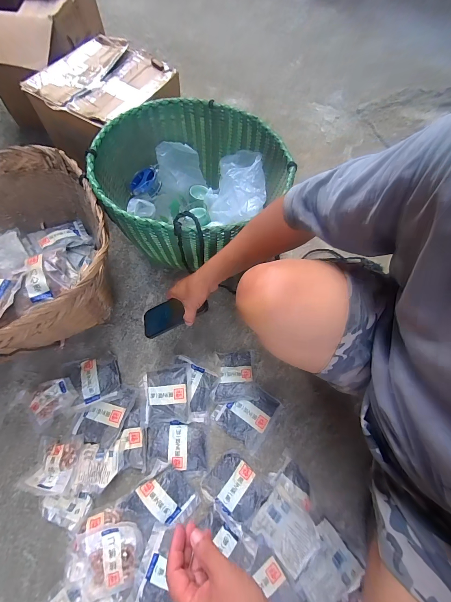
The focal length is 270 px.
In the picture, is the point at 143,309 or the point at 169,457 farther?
the point at 143,309

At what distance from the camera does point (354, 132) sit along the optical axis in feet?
3.897

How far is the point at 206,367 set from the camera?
0.721m

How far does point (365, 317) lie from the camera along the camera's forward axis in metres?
0.375

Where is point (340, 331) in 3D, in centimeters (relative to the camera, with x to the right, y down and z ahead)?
(16.0, 4.2, 37.1)

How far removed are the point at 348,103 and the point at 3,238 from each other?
153.2 centimetres

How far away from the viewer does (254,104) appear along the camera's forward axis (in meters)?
1.195

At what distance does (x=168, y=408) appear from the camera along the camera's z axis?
2.135 ft

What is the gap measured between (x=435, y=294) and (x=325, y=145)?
3.730ft

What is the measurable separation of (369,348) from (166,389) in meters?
0.479

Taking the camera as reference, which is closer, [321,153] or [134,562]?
[134,562]

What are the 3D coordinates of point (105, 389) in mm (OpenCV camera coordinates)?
(-301, 221, 669)

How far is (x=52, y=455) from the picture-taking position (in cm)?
60.1

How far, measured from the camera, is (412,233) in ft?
0.852

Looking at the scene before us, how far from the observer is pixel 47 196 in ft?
2.372

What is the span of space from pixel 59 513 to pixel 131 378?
0.300 metres

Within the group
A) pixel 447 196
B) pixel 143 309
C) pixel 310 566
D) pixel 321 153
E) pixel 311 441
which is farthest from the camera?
pixel 321 153

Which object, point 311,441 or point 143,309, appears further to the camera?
point 143,309

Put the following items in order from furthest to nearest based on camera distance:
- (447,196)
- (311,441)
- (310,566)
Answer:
(311,441), (310,566), (447,196)

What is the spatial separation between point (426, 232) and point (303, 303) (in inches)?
6.21

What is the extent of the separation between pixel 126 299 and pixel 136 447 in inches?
15.66

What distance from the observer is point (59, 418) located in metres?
0.651

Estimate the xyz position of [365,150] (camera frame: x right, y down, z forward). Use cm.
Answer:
(60.2, -64.9, 115.0)
